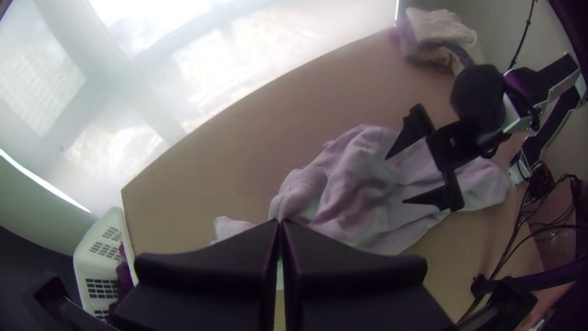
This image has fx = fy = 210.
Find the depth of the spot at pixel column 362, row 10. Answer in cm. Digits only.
72.9
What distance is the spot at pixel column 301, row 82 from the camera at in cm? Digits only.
55.2
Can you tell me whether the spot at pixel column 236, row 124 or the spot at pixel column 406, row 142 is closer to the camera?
spot at pixel column 406, row 142
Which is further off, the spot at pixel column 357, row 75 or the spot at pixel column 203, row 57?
spot at pixel column 203, row 57
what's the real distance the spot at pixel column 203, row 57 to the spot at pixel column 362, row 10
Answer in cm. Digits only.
76.0
